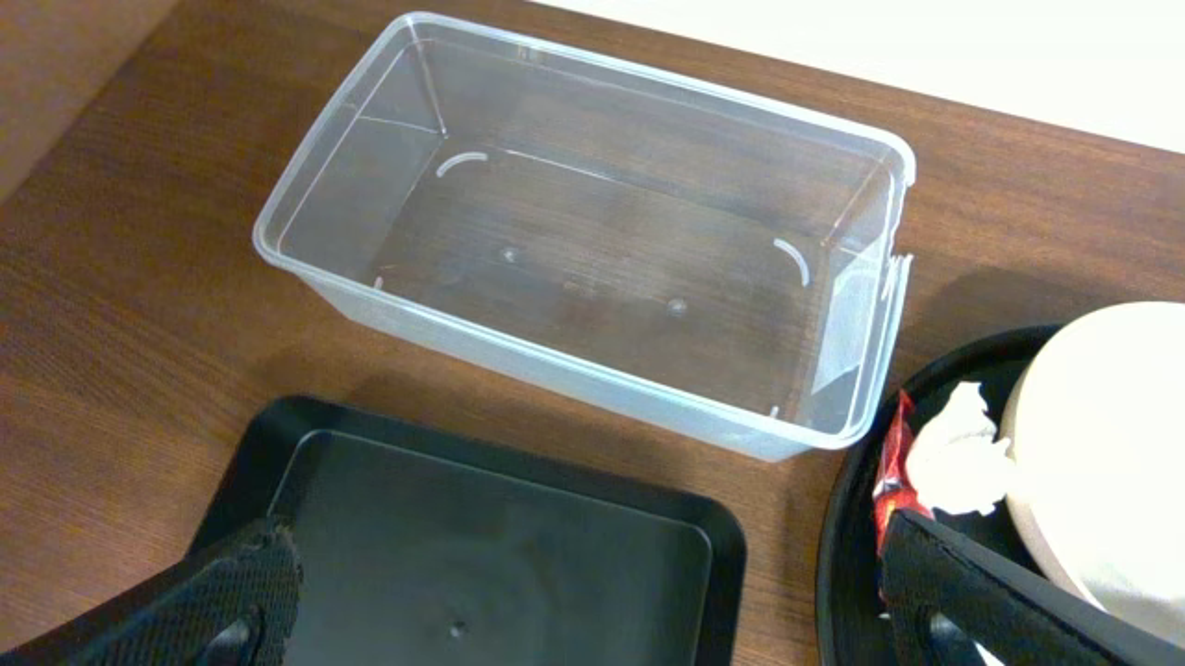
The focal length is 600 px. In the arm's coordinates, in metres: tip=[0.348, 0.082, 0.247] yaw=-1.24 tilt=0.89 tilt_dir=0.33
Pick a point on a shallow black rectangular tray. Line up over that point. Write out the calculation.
Shallow black rectangular tray: pixel (502, 557)
Where the gripper would land: (592, 593)
Offset right in the image ≈ -0.050 m
Offset up in the image ≈ 0.018 m
Image right, in the arm's axes = (cos(yaw), sin(yaw)) = (cos(-1.24), sin(-1.24)) = (0.325, -0.946)
Image up, in the arm's axes = (-sin(yaw), cos(yaw)) = (0.946, 0.325)
Move = offset right × image right + offset up × image up = -0.050 × (0.325, -0.946) + 0.018 × (0.946, 0.325) = (0.001, 0.053) m
New position = tip + move = (0.348, 0.082) + (0.001, 0.053) = (0.349, 0.135) m
Distance to move = √(0.001² + 0.053²) = 0.053 m
Lined up to begin with (within 0.02 m)? 0.053 ≥ 0.02, so no
